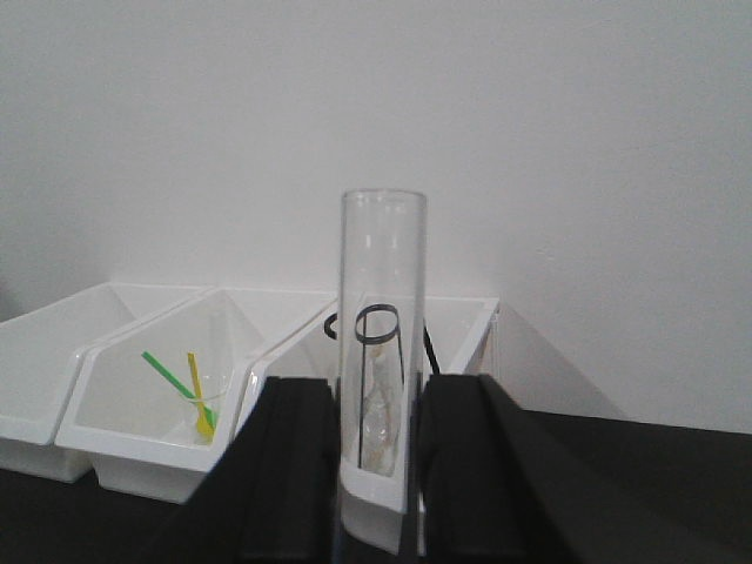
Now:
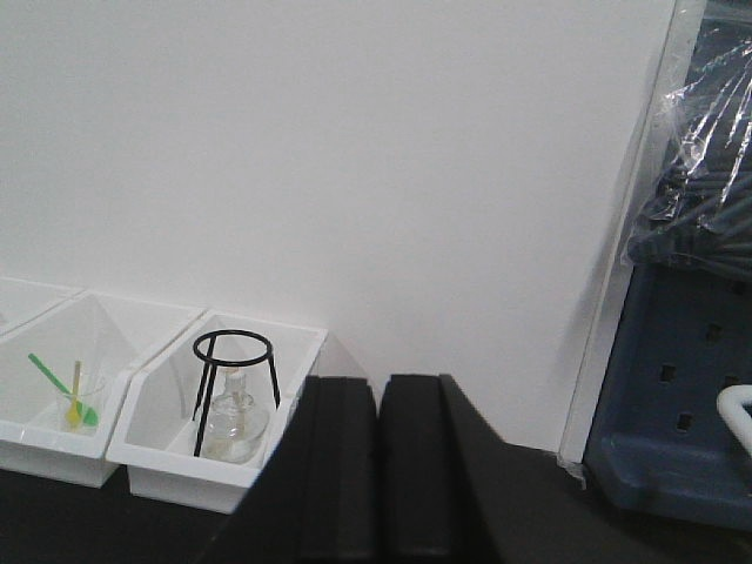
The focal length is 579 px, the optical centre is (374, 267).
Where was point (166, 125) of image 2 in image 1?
[272, 73]
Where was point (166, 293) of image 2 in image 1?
[299, 278]
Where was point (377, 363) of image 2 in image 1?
[575, 337]
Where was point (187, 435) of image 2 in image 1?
hidden
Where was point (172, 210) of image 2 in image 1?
[292, 176]
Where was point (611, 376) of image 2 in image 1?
out of view
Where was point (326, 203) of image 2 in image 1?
[473, 128]
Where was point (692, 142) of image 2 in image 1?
out of view
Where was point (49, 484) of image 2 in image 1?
[174, 508]
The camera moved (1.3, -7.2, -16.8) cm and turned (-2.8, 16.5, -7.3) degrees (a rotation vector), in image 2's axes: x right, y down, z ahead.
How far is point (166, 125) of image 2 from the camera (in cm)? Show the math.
Match in image 1: (272, 73)
Lens distortion: small
Without the rotation = (272, 73) rotated by (2.8, -16.5, 7.3) degrees = (114, -3)
Disparity in y = -3 - 125 = -128 px
Pixels from centre = -3 - 267 = -270 px
Depth = (focal length × move down - pixels from centre × move ahead) / disparity = (579 × (-7.2) - (-270) × (-16.8)) / (-128) = (-4168.8 - 4536) / (-128) = -8704.8 / (-128) = 68.0 cm
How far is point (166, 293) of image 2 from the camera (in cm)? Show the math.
Match in image 1: (299, 278)
Lens distortion: small
Without the rotation = (299, 278) rotated by (2.8, -16.5, 7.3) degrees = (119, 228)
Disparity in y = 228 - 293 = -65 px
Pixels from centre = 228 - 267 = -39 px
Depth = (focal length × move down - pixels from centre × move ahead) / disparity = (579 × (-7.2) - (-39) × (-16.8)) / (-65) = (-4168.8 - 655.2) / (-65) = -4824 / (-65) = 74.2 cm
